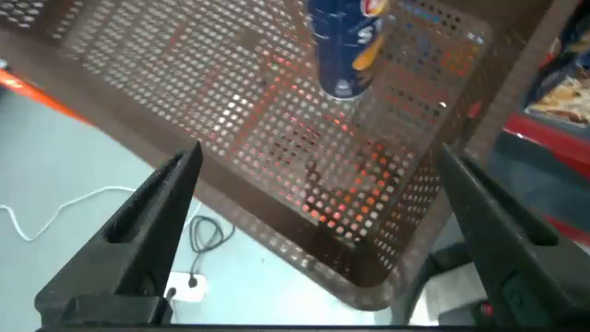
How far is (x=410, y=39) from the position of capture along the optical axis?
336 millimetres

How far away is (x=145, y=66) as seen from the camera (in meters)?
0.383

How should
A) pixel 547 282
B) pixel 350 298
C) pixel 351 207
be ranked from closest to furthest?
1. pixel 547 282
2. pixel 350 298
3. pixel 351 207

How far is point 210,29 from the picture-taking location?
372 mm

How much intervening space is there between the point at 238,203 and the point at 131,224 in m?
0.181

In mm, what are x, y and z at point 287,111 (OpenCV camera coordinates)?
(-9, -69, 350)

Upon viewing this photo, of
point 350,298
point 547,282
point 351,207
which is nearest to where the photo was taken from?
point 547,282

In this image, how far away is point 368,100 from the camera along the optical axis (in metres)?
0.338

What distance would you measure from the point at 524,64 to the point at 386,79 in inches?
4.86

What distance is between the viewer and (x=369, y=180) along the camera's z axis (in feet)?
1.085

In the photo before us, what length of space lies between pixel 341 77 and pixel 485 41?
0.172 metres

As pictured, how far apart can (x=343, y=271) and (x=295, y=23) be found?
28.0 cm

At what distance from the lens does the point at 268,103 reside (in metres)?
0.354

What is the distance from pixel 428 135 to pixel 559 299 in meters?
0.280

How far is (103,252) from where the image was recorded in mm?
76

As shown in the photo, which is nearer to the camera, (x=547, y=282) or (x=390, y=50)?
(x=547, y=282)

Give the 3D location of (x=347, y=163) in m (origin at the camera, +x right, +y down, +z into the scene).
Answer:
(0.057, -0.008, 0.336)

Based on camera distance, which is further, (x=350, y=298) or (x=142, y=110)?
(x=142, y=110)

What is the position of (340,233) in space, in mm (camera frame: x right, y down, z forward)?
(49, 68, 327)

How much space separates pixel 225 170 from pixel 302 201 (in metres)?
0.094

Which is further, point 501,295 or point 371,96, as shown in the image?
point 371,96

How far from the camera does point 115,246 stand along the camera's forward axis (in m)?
0.078

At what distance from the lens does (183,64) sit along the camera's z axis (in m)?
0.376
